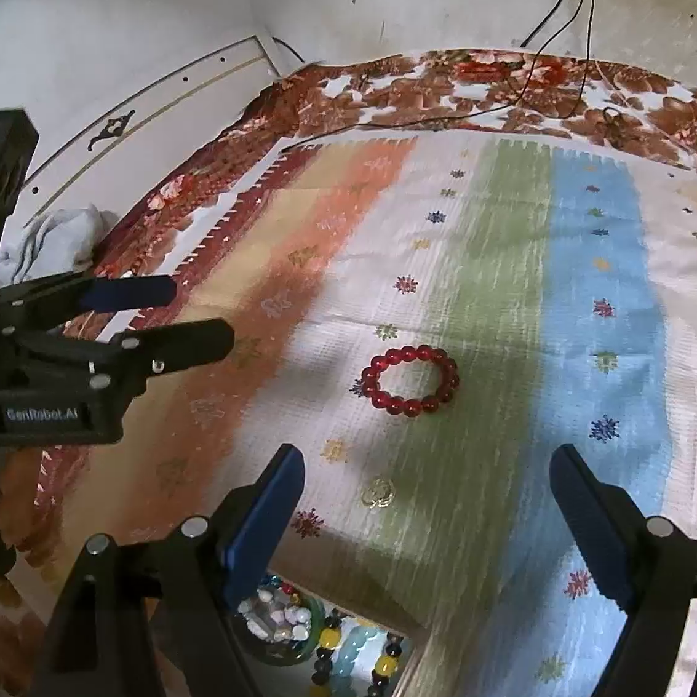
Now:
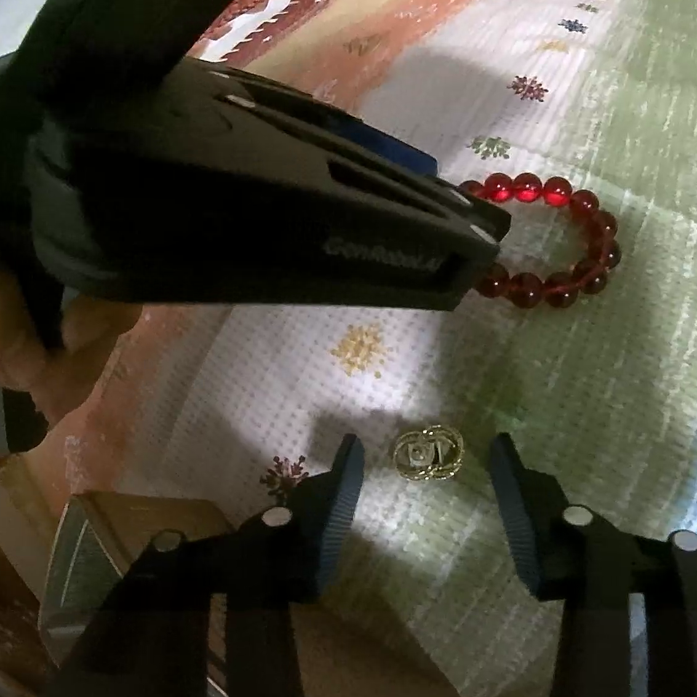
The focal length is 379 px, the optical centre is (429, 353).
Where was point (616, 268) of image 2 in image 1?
[458, 386]
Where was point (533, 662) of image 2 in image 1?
[462, 595]
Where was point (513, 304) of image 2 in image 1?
[407, 416]
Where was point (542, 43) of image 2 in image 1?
[414, 243]
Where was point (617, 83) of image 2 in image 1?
[461, 263]
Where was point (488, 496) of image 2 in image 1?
[412, 507]
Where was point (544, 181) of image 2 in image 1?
[416, 348]
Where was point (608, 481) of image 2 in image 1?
[470, 487]
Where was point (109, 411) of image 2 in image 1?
[174, 508]
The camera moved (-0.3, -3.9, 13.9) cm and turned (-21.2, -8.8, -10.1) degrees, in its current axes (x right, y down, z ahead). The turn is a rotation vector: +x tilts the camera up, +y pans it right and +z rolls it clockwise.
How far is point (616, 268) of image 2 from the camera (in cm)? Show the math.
Match in image 1: (458, 386)
Lens distortion: too large to triangulate
Estimated depth: about 13.7 cm
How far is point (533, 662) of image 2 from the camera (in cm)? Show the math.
Match in image 1: (462, 595)
Lens distortion: too large to triangulate
Estimated depth: about 9.9 cm
